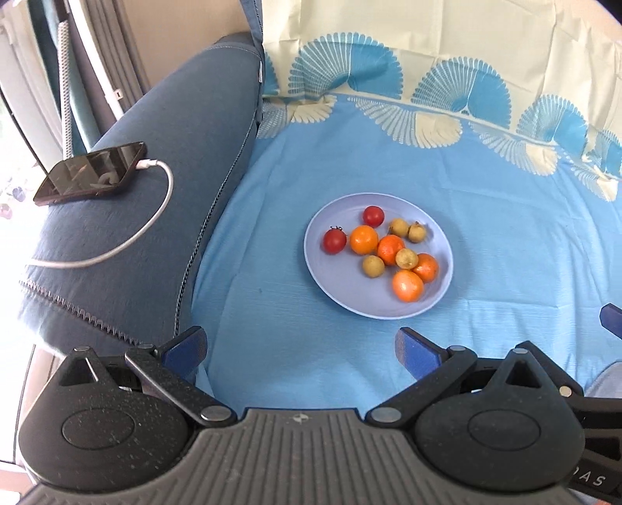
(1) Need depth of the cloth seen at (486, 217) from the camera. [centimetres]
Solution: roughly 40.3 cm
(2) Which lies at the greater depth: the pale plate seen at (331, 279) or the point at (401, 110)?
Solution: the point at (401, 110)
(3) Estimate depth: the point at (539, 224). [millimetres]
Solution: roughly 391 mm
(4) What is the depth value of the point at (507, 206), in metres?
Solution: roughly 0.415 m
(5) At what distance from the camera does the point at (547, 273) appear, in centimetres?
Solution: roughly 33.8 cm
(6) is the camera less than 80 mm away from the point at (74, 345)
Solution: no
